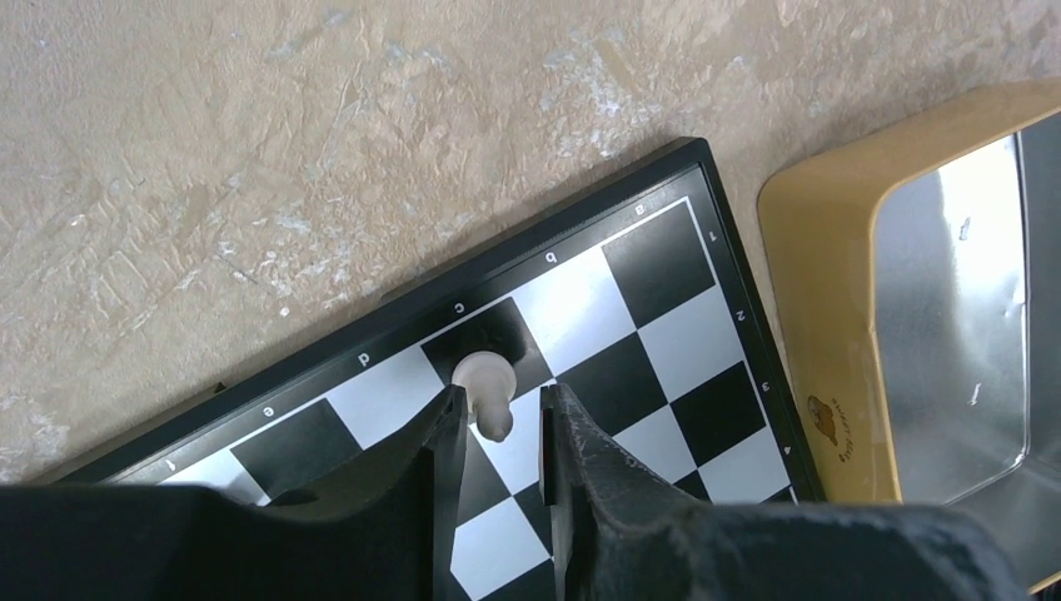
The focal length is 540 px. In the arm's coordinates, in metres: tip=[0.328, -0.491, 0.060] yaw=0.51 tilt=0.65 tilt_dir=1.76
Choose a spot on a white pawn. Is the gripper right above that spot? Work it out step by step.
White pawn: at (486, 382)
Going straight down, the gripper lands at: (510, 396)
Gap right in the image ≈ -0.006 m
Gap up in the image ≈ 0.002 m
Image right, in the arm's axes = (cos(yaw), sin(yaw)) = (cos(0.51), sin(0.51)) = (0.873, 0.488)
Image up, in the arm's axes = (-sin(yaw), cos(yaw)) = (-0.488, 0.873)
Move = gap right × image right + gap up × image up = -0.006 × (0.873, 0.488) + 0.002 × (-0.488, 0.873) = (-0.006, -0.001) m
Goal = tip + move = (0.328, -0.491) + (-0.006, -0.001) = (0.322, -0.492) m
Length of the move = √((-0.006)² + (-0.001)²) = 0.006 m
Lined up (within 0.02 m)? 0.006 < 0.02, so yes
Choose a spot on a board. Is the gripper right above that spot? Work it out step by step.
Board: at (651, 257)
Going straight down, the gripper lands at: (510, 396)
Gap right in the image ≈ 0.050 m
Gap up in the image ≈ 0.035 m
Image right, in the arm's axes = (cos(yaw), sin(yaw)) = (cos(0.51), sin(0.51)) = (0.873, 0.488)
Image up, in the arm's axes = (-sin(yaw), cos(yaw)) = (-0.488, 0.873)
Move = gap right × image right + gap up × image up = 0.050 × (0.873, 0.488) + 0.035 × (-0.488, 0.873) = (0.027, 0.055) m
Goal = tip + move = (0.328, -0.491) + (0.027, 0.055) = (0.355, -0.436) m
Length of the move = √(0.027² + 0.055²) = 0.061 m
Lined up (within 0.02 m)? 0.061 ≥ 0.02, so no
